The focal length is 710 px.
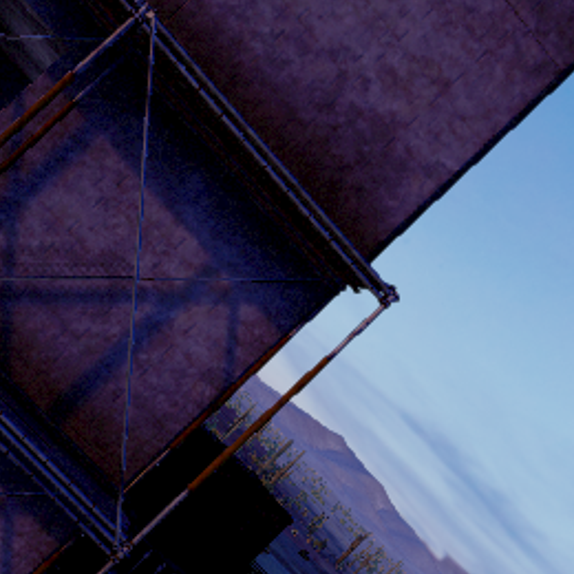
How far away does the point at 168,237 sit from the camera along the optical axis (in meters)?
8.96

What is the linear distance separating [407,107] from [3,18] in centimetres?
907

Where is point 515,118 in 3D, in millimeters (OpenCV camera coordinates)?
(3000, -2298, 10410)

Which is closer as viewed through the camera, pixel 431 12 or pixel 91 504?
pixel 91 504

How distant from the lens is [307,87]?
936 cm

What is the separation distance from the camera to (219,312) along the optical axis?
923cm

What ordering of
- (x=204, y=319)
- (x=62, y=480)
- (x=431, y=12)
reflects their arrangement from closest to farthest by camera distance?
(x=62, y=480) < (x=204, y=319) < (x=431, y=12)

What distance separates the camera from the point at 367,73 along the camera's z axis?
9.59 meters

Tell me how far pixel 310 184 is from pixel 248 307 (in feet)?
5.93

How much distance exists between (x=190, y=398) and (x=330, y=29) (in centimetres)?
511

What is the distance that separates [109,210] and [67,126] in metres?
1.16

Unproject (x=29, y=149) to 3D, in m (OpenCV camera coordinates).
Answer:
(-3.21, -1.72, 8.37)

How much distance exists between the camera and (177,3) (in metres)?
8.79

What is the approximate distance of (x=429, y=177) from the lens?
994 centimetres

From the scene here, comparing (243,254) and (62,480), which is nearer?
(62,480)

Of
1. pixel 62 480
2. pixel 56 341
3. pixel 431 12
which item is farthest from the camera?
pixel 431 12

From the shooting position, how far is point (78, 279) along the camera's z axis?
847 cm

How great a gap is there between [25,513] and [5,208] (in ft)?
12.9

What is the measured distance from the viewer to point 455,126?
10.00 meters

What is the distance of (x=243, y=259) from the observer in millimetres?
9273

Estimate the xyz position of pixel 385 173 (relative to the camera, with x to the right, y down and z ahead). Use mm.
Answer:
(1216, -1499, 9759)

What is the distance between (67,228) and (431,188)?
191 inches

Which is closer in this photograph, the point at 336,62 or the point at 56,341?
the point at 56,341
